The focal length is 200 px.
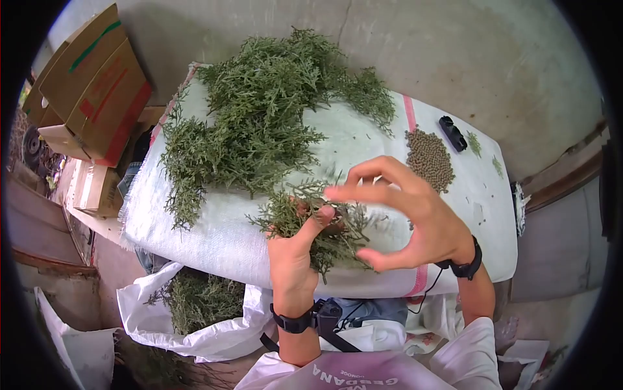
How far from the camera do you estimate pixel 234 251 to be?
0.969ft

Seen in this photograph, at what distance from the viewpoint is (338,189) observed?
0.560 feet

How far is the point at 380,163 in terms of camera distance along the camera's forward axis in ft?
0.62

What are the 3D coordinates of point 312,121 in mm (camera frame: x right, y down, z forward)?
(3, -150, 416)

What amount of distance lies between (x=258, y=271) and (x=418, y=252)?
0.24 metres

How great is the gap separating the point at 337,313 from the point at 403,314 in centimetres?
33.5

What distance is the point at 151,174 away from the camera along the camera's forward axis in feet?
1.04

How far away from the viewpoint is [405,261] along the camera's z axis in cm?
17.7

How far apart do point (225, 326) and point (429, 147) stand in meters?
0.63

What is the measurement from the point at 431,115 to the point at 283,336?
651 millimetres

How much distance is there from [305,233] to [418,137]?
0.39 meters

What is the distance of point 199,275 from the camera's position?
488 mm

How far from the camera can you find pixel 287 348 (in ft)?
0.84

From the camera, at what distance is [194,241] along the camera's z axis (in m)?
0.29

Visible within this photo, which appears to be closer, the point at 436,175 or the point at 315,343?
the point at 315,343

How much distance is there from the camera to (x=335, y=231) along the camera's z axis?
240 mm

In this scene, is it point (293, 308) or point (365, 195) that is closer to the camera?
point (365, 195)

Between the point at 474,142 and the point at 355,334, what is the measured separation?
65.2cm

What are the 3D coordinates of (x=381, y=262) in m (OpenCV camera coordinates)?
(0.072, 0.073, 0.187)

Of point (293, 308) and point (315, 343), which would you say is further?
point (315, 343)

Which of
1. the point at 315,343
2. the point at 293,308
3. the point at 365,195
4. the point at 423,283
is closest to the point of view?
the point at 365,195

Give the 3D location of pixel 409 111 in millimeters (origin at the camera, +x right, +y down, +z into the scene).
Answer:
(271, -218, 470)

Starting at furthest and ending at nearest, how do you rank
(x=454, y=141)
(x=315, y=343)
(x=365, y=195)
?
(x=454, y=141) → (x=315, y=343) → (x=365, y=195)
